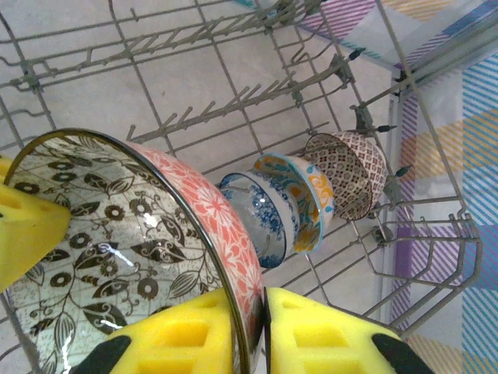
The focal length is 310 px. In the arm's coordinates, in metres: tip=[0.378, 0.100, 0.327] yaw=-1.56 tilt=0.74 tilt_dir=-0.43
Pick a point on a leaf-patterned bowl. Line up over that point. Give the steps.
Leaf-patterned bowl: at (154, 239)
Where the gripper would land: (250, 303)
Gap right in the image ≈ -0.025 m
Gap up in the image ≈ 0.021 m
Image right, in the arm's axes = (cos(yaw), sin(yaw)) = (cos(-1.56), sin(-1.56)) = (0.011, -1.000)
Image up, in the arm's axes = (-sin(yaw), cos(yaw)) = (1.000, 0.011)
Move = gap right × image right + gap up × image up = -0.025 × (0.011, -1.000) + 0.021 × (1.000, 0.011) = (0.021, 0.025) m
Target = tip + move = (0.378, 0.100) + (0.021, 0.025) = (0.399, 0.125) m
Distance to move = √(0.021² + 0.025²) = 0.033 m
Lined up before moving (within 0.02 m)? 0.033 ≥ 0.02, so no
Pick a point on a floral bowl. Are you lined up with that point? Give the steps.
Floral bowl: at (265, 206)
Where the gripper would land: (250, 303)
Gap right in the image ≈ 0.090 m
Gap up in the image ≈ 0.057 m
Image right, in the arm's axes = (cos(yaw), sin(yaw)) = (cos(-1.56), sin(-1.56)) = (0.011, -1.000)
Image up, in the arm's axes = (-sin(yaw), cos(yaw)) = (1.000, 0.011)
Move = gap right × image right + gap up × image up = 0.090 × (0.011, -1.000) + 0.057 × (1.000, 0.011) = (0.058, -0.089) m
Target = tip + move = (0.378, 0.100) + (0.058, -0.089) = (0.436, 0.011) m
Distance to move = √(0.058² + (-0.089)²) = 0.106 m
Lined up (within 0.02 m)? 0.106 ≥ 0.02, so no
